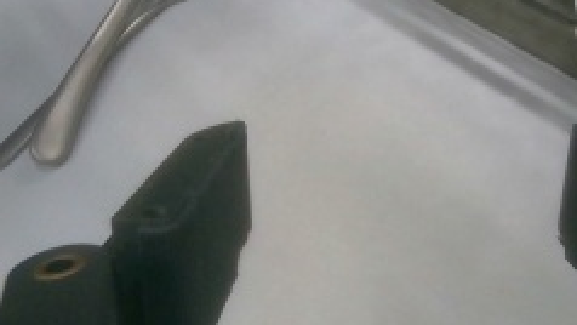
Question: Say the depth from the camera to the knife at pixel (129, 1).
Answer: 31.4 centimetres, roughly.

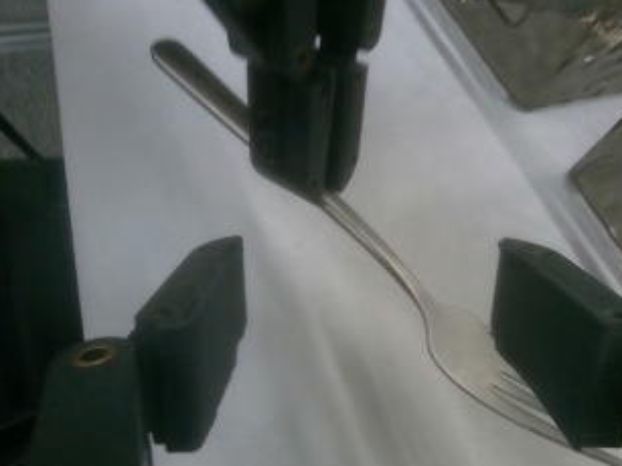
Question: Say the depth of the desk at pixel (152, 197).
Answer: 19.5 centimetres, roughly.

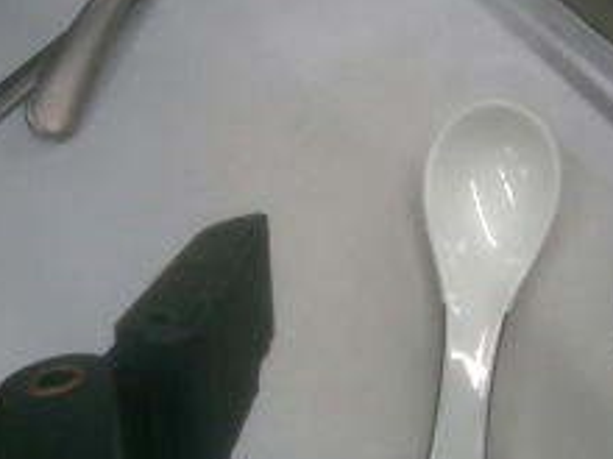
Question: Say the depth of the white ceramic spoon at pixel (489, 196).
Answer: 18.5 centimetres, roughly.

